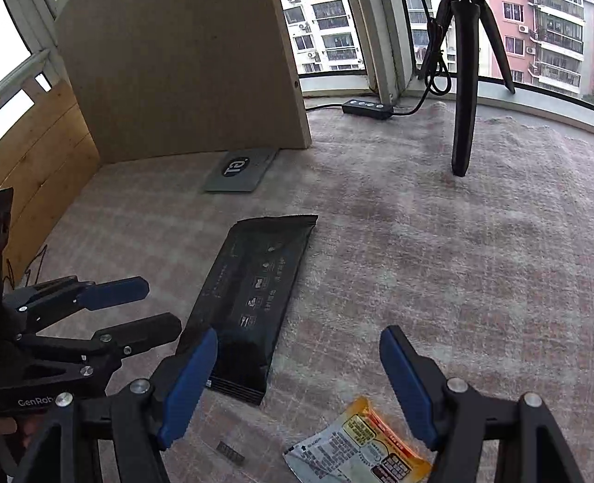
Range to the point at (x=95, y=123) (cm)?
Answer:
Close to 46.8 cm.
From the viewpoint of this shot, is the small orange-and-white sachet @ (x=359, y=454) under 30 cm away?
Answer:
Yes
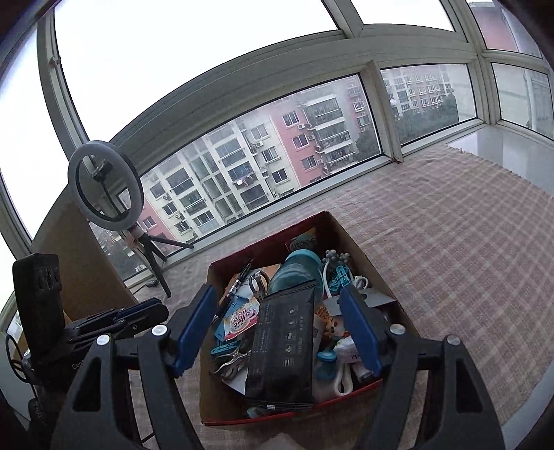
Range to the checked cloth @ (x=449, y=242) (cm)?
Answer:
Close to 29.8 cm.
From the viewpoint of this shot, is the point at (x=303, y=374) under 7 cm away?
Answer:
No
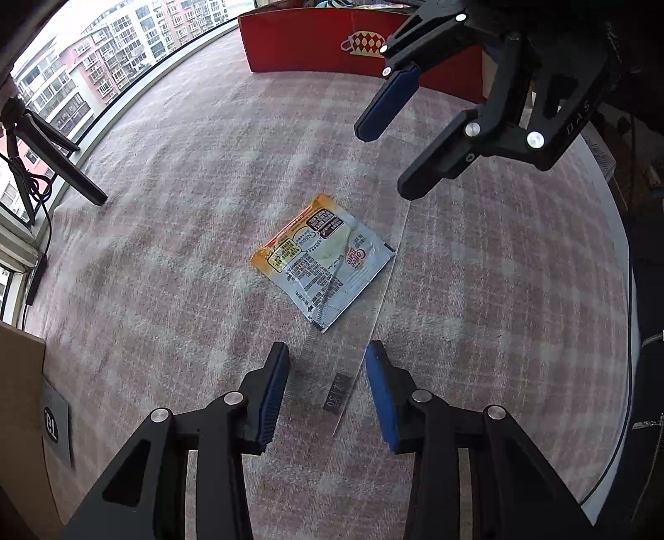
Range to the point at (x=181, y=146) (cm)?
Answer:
Close to 18.9 cm.
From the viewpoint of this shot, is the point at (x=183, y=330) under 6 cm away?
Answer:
No
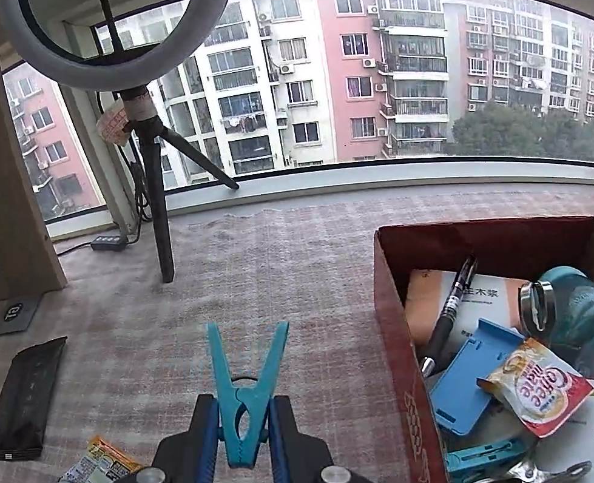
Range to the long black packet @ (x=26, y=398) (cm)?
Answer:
Close to 27.0 cm.
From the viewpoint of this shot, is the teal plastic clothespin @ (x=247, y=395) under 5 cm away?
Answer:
No
